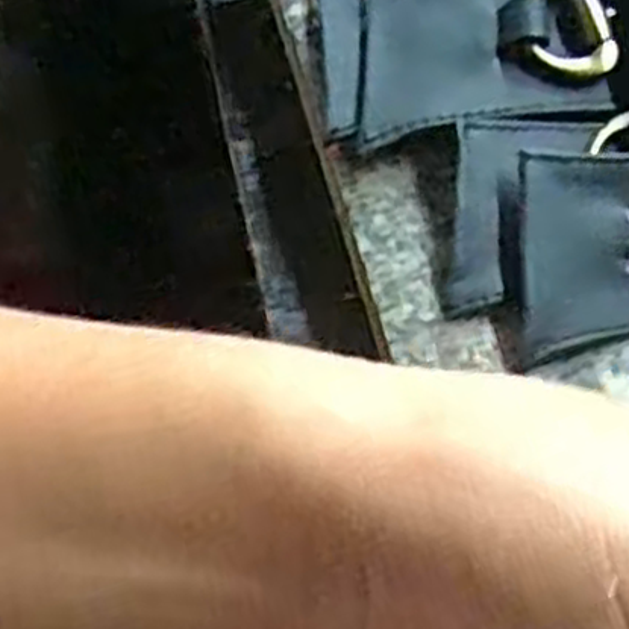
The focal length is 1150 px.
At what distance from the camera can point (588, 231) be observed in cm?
22.9

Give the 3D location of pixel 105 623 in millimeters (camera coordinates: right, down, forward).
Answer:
(-38, 56, 211)

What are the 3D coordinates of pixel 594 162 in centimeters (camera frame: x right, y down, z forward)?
(5.7, -3.1, 23.0)

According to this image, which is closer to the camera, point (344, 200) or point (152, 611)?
point (152, 611)

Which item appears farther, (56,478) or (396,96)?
(396,96)

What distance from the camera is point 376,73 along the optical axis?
24.8 centimetres

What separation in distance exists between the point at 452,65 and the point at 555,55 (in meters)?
0.023

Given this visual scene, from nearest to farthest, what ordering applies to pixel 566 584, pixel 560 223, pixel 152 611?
pixel 566 584, pixel 152 611, pixel 560 223

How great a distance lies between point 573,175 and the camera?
229 mm

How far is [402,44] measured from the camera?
9.76 inches

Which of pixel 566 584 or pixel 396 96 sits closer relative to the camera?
pixel 566 584

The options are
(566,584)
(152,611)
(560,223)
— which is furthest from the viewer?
(560,223)

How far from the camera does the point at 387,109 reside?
24.1cm

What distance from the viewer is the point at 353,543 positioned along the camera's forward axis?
164mm

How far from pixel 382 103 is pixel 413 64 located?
0.037 ft

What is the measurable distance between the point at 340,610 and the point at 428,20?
0.134m

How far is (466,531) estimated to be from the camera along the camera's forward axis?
0.151 m

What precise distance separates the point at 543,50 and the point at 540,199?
3.7cm

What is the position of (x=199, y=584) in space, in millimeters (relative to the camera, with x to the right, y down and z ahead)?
(-19, 44, 191)

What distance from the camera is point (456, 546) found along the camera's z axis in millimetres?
151

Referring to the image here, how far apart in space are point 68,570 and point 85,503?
0.014 m

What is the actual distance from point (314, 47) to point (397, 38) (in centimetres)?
2.1

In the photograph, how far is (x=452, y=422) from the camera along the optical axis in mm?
164
